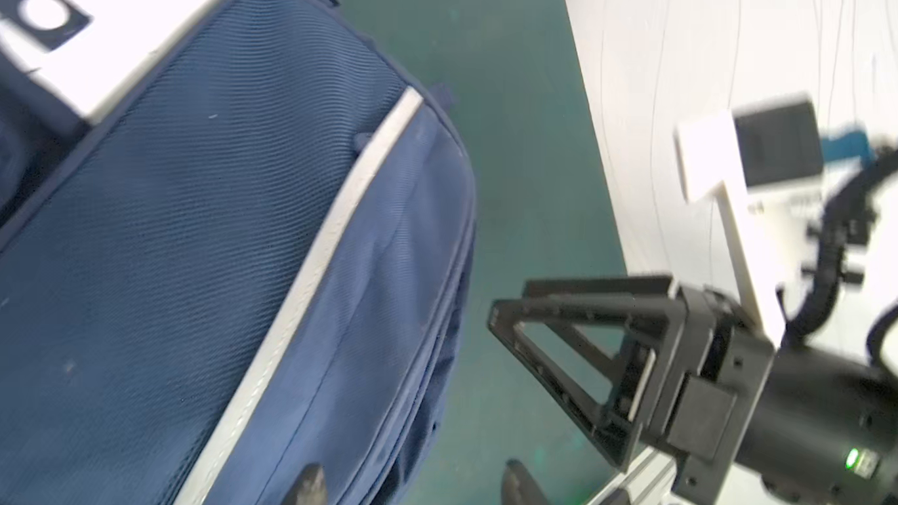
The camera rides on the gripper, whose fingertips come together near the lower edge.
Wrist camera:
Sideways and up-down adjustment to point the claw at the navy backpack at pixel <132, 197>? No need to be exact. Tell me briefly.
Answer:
Correction is 11 centimeters left and 3 centimeters up.
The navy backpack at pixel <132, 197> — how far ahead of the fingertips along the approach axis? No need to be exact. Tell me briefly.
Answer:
10 centimeters or so.
